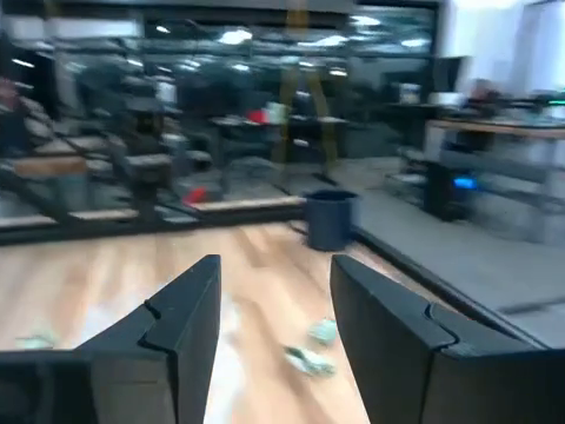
(1) Point 17,127: more than 4 meters from the lens or not? Yes or no?
Solution: No
(2) Are the camera and point 185,26 more than 6.5 meters apart? Yes or no?
Solution: No
(3) In this picture, how far from the camera is point 346,60? A rough figure will do. Answer in a sentence.
Solution: Its depth is about 4.4 meters.
(4) What's the depth to point 332,37? A rough figure will do. Answer in a sentence.
Solution: I'd say 4.3 meters.
(5) Is point 459,136 located more distant from the camera compared to point 163,137? Yes or no?
Solution: Yes
(6) What's the as-the-crow-flies distance from point 185,26 to point 163,137? A rough figure will do. Tell me briefly.
Solution: Just about 4.0 meters.
(7) Depth estimate for point 503,64, please. A rough figure will do. Answer in a sentence.
Solution: Point 503,64 sits about 4.0 meters away.
(8) How long would a straight line from point 332,37 to point 17,127 be? A rough figure will do. Tell me briefly.
Solution: Close to 3.5 meters.
